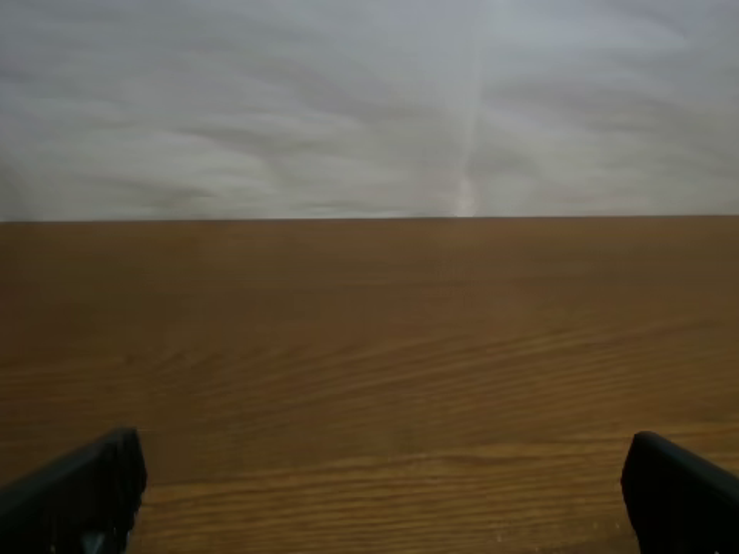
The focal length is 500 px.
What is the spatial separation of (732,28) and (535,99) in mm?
272

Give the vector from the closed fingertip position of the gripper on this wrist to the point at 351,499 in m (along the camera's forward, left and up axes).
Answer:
(0.194, 0.012, -0.094)

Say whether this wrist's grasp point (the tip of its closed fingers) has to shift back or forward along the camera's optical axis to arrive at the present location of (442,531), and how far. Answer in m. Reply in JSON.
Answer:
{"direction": "forward", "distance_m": 0.179}

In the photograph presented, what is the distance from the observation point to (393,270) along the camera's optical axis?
0.546 meters

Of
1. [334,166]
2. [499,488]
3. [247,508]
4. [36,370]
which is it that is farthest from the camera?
[334,166]

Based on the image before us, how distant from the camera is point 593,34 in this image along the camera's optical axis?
1.982 feet

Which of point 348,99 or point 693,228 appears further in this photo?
point 693,228

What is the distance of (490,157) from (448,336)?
0.317m

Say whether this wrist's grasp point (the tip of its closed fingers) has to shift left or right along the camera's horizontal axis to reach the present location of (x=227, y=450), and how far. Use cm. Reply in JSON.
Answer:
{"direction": "left", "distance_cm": 9.2}

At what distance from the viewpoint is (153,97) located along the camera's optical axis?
555mm

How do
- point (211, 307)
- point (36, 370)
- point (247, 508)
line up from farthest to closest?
point (211, 307) > point (36, 370) > point (247, 508)

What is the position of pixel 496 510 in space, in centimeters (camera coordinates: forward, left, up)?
(29.0, -7.5, -13.7)

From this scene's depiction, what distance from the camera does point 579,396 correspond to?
1.255ft

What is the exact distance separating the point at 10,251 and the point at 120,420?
12.35 inches

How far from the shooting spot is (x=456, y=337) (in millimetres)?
442

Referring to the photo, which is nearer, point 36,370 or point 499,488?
point 499,488

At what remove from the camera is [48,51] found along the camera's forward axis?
51.5 cm

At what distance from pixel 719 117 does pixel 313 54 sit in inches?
22.59

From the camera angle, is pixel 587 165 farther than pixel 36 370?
Yes

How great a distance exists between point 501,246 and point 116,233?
18.16 inches

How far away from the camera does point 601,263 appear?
597mm

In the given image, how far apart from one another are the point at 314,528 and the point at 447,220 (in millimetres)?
480

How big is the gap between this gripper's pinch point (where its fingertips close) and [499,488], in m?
0.240

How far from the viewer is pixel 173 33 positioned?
1.730ft

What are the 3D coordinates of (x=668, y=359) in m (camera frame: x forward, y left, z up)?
(0.432, -0.264, -0.072)

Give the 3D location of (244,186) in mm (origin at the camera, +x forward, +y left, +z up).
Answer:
(625, 156, 112)

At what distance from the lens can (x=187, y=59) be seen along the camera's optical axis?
542 millimetres
